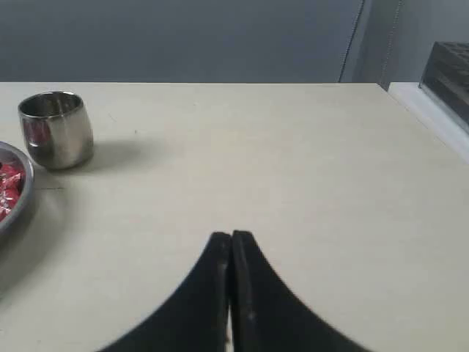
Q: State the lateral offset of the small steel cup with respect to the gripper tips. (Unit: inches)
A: 7.5 in left
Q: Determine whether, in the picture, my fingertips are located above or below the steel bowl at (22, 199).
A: below
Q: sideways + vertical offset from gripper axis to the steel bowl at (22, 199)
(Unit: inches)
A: 7.4 in left / 3.0 in down
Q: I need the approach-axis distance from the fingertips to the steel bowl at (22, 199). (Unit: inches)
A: 7.8 in
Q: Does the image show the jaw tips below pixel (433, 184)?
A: yes
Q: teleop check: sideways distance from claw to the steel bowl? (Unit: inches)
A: 7.4 in left
